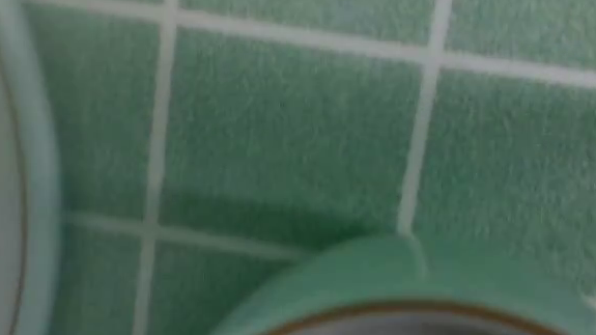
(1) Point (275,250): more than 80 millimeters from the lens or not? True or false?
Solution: true
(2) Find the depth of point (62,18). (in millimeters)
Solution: 179 millimeters
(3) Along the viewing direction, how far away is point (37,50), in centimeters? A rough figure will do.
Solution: 18 centimeters
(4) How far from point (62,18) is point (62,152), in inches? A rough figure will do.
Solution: 1 inch
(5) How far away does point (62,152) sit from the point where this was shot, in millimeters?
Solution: 184 millimeters
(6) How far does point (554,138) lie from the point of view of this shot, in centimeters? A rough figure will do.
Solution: 17 centimeters
